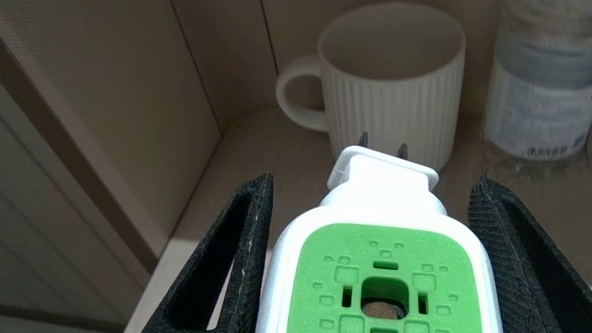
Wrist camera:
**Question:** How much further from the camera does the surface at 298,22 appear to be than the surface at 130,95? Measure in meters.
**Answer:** 0.068 meters

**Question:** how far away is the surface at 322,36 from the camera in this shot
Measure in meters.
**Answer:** 0.335 meters

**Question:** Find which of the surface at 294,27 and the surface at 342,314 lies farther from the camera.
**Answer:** The surface at 294,27

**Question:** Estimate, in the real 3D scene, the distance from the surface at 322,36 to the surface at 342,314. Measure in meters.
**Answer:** 0.277 meters

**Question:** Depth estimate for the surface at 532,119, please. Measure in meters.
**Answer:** 0.304 meters

